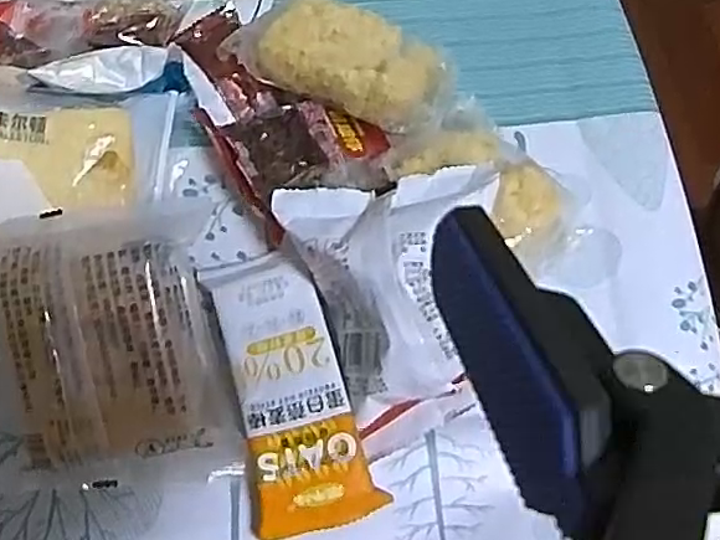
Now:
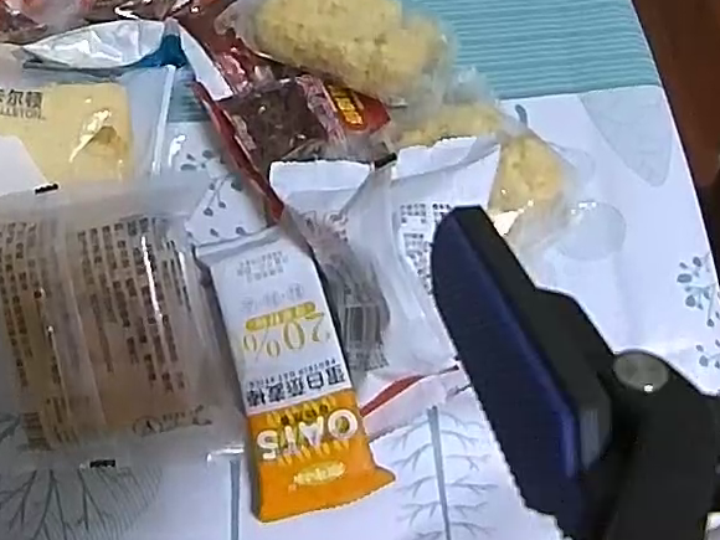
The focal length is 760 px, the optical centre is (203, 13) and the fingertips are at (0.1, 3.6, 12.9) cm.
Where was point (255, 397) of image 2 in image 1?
[255, 420]
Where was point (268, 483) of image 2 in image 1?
[268, 504]
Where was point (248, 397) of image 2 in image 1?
[249, 420]
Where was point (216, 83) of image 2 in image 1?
[218, 109]
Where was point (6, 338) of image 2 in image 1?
[11, 360]
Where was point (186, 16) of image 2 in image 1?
[189, 42]
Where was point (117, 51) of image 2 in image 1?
[120, 76]
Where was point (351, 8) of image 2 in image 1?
[352, 34]
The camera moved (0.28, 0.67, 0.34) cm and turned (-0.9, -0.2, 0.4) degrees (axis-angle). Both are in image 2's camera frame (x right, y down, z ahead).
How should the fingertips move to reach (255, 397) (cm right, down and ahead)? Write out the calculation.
In image 1: (255, 420)
Lens distortion: too large to triangulate
Depth ≈ 26.4 cm
Right of the camera ≈ 2.0 cm
Down from the camera ≈ 14.7 cm
Offset = (right, down, depth) - fingertips = (2.0, 14.7, 26.4) - (0.1, 3.6, 12.9) = (1.9, 11.1, 13.5) cm
Between the fingers? no
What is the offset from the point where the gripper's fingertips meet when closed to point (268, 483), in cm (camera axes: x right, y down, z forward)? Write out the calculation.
In image 1: (268, 504)
Lens distortion: too large to triangulate
Depth ≈ 24.4 cm
Right of the camera ≈ 2.4 cm
Down from the camera ≈ 17.5 cm
Offset = (right, down, depth) - fingertips = (2.4, 17.5, 24.4) - (0.1, 3.6, 12.9) = (2.3, 13.9, 11.5) cm
Between the fingers? no
